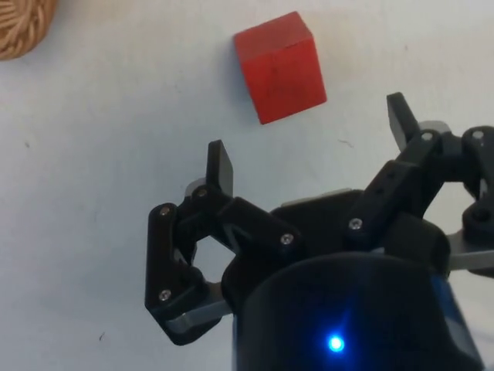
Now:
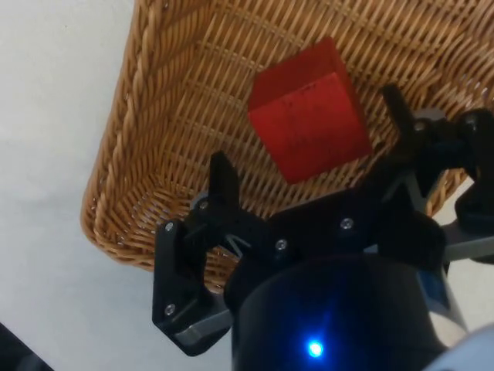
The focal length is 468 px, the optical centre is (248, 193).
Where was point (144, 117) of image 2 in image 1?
out of view
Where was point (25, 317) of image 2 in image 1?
out of view
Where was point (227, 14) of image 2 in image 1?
out of view
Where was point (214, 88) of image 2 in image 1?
out of view
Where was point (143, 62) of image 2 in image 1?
out of view
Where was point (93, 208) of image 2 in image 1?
out of view
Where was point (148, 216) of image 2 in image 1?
out of view
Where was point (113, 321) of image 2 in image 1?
out of view
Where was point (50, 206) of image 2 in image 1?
out of view
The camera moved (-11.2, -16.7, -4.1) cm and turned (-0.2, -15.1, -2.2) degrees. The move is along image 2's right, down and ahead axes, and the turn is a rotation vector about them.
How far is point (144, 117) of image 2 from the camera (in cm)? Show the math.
In image 1: out of view, so can't triangulate
Depth by eye ≈ 26.3 cm
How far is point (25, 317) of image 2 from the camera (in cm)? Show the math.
In image 1: out of view, so can't triangulate
Depth by eye ≈ 47.8 cm
